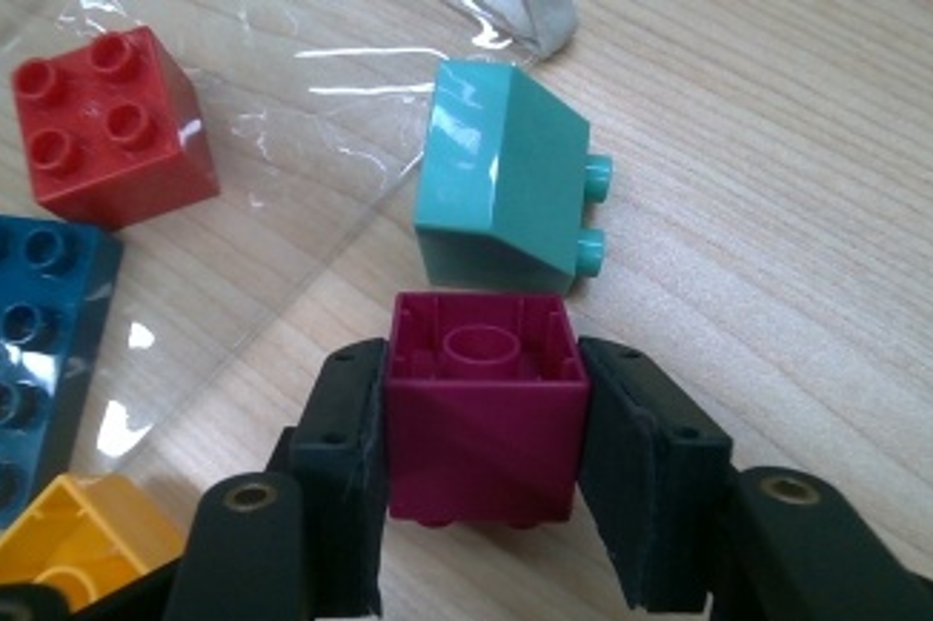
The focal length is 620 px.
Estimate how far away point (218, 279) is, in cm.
13.6
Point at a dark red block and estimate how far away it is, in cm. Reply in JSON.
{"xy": [118, 161], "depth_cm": 12.3}
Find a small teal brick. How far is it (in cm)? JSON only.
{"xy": [510, 170], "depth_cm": 10.5}
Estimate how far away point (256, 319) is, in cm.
13.3
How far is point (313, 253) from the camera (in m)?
0.135
